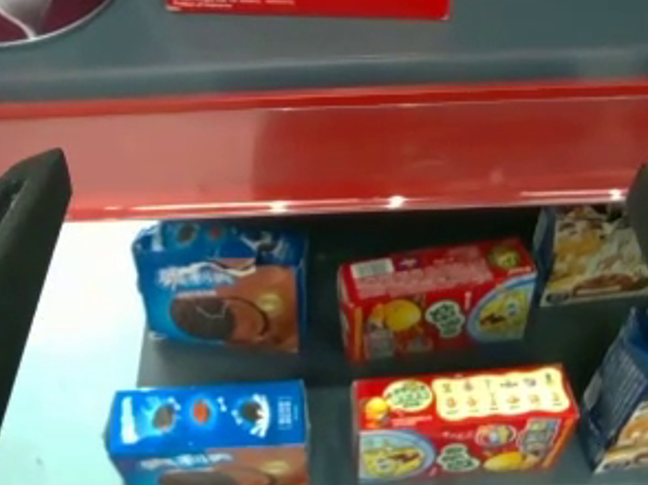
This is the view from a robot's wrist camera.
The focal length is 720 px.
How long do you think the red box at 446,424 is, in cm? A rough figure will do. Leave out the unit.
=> 14
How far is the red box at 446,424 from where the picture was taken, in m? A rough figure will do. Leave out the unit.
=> 0.46
